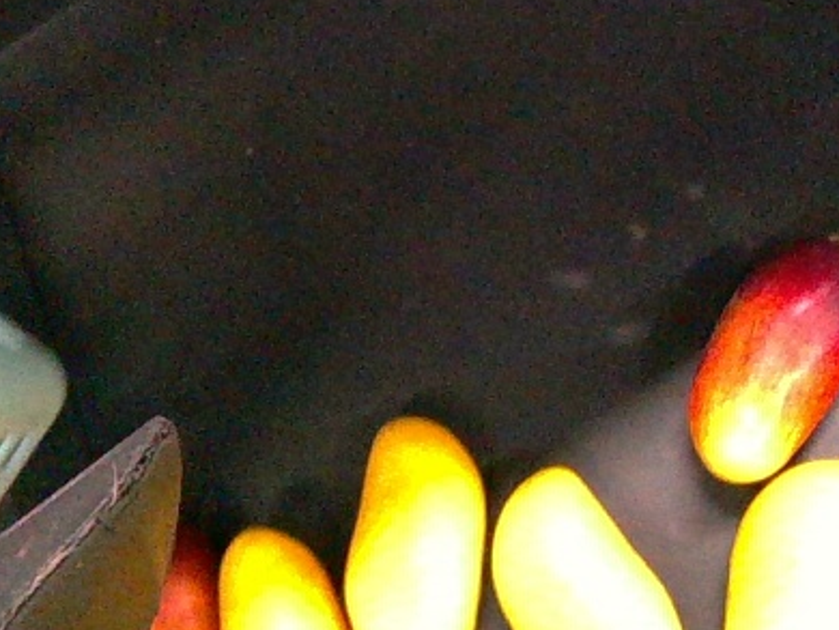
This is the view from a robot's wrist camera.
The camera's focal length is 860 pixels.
Question: Work out how far the gripper fingertips are from the mango seen at (779, 355).
Answer: about 11.6 inches

